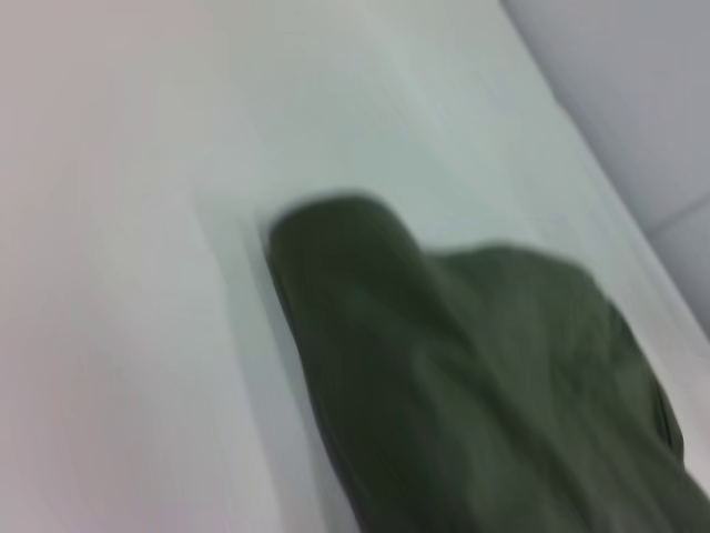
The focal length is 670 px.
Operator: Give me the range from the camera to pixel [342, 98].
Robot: approx. 42.1 cm
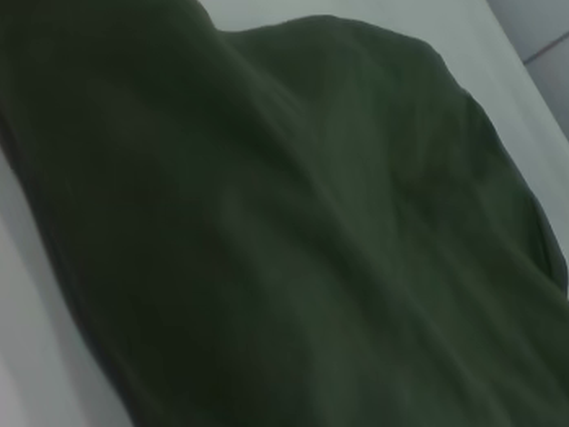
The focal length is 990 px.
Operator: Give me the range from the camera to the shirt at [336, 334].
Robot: approx. 25.7 cm
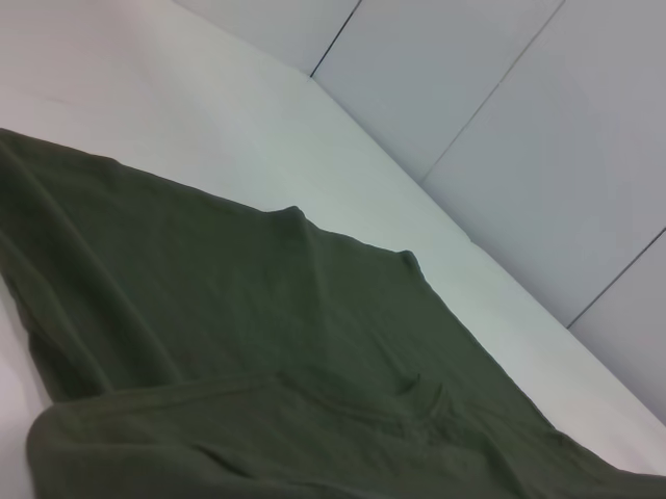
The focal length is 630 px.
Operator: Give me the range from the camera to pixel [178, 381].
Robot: approx. 33.1 cm
